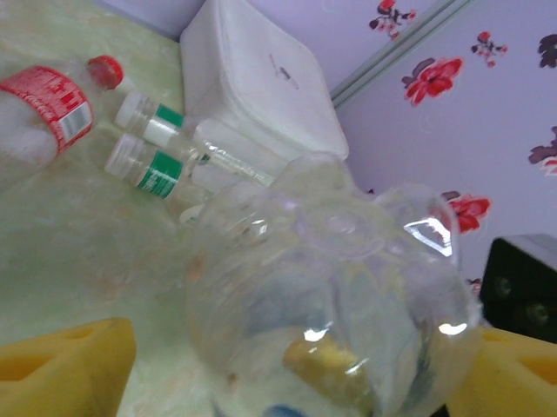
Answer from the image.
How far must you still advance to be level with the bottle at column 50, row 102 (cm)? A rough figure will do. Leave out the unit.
18

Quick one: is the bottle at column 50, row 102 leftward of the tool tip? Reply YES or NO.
YES

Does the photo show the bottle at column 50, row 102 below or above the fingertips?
above

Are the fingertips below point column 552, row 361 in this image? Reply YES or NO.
NO

